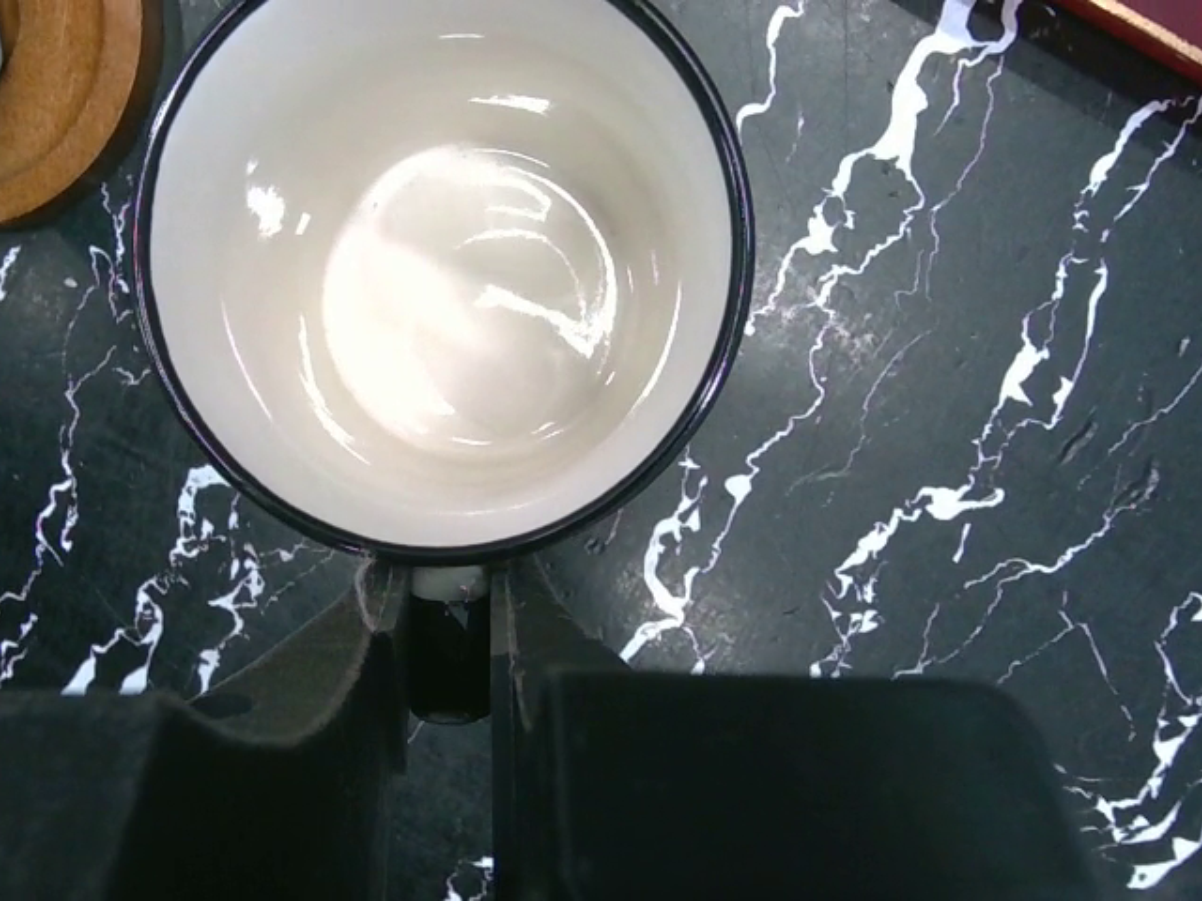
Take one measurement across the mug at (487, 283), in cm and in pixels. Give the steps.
Real size ≈ 8.6 cm
Endpoints: (139, 283), (750, 283)
Size in pixels = 750 − 139 = 611 px
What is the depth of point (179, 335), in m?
0.12
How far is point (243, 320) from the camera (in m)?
0.12
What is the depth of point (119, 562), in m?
0.24
